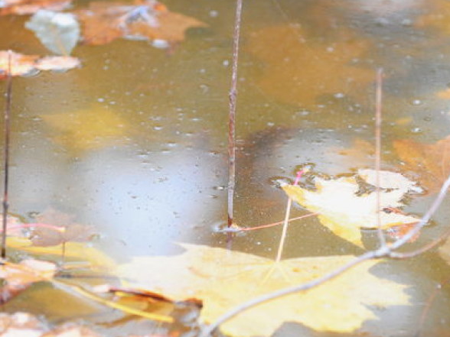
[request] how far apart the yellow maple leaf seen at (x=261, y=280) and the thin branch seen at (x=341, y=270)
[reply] 4 cm.
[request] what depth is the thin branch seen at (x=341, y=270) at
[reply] 51 cm.
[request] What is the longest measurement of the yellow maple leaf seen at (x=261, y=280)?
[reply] 12 cm.
